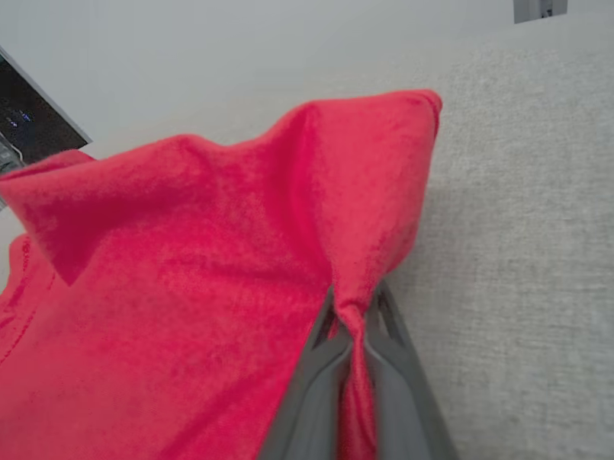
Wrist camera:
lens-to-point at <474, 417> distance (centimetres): 9.4
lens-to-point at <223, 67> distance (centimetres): 64.1
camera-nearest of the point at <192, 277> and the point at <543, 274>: point at <543, 274>
